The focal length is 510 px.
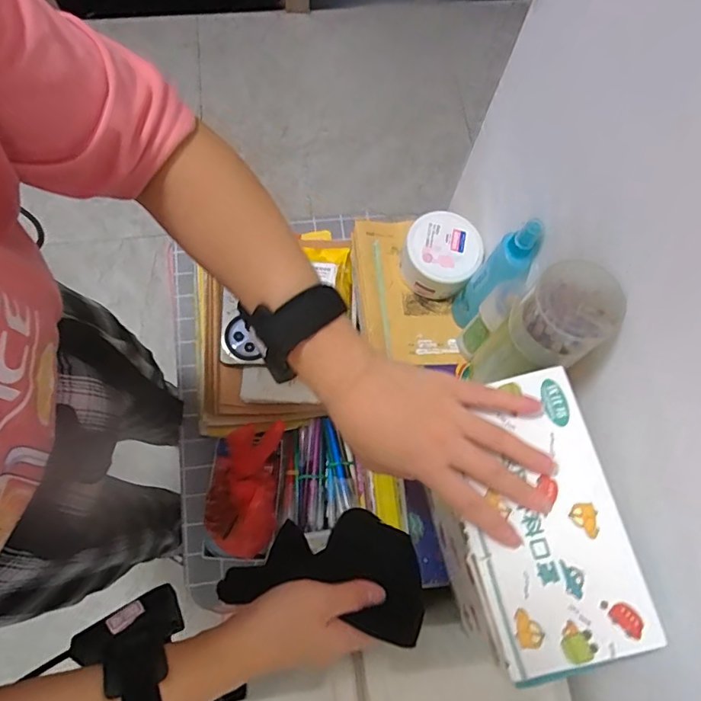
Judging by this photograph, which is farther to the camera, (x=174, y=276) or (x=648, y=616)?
(x=174, y=276)

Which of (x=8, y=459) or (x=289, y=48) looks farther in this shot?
(x=289, y=48)

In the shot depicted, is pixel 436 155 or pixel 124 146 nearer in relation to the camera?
pixel 124 146

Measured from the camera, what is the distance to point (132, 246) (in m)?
1.450

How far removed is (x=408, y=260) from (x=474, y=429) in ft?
1.058

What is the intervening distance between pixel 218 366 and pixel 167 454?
640 millimetres

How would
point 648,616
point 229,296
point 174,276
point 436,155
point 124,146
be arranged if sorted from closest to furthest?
point 124,146 → point 648,616 → point 229,296 → point 174,276 → point 436,155

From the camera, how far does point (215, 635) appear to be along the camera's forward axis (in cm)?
33.2

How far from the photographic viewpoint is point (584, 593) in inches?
12.98

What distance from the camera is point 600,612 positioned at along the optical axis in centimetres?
32.5

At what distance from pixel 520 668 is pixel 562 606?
4.7 centimetres

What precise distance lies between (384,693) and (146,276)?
1241 millimetres

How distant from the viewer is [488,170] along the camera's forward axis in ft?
2.116

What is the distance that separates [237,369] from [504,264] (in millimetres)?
374

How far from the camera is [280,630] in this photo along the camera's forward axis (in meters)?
0.345

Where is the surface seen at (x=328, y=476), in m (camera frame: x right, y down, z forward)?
(-0.030, 0.174, 0.709)

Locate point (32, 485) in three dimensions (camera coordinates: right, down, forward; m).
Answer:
(-0.203, 0.086, 0.328)

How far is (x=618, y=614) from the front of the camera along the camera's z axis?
32.3cm

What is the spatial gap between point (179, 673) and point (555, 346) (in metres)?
0.329

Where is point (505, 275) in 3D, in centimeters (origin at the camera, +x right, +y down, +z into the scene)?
(15.5, -7.5, 51.5)

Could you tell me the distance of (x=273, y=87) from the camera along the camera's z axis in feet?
5.239

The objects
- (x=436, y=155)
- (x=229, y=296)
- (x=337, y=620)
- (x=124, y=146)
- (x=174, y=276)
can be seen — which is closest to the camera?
(x=124, y=146)

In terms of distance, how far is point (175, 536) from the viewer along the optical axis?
2.588ft
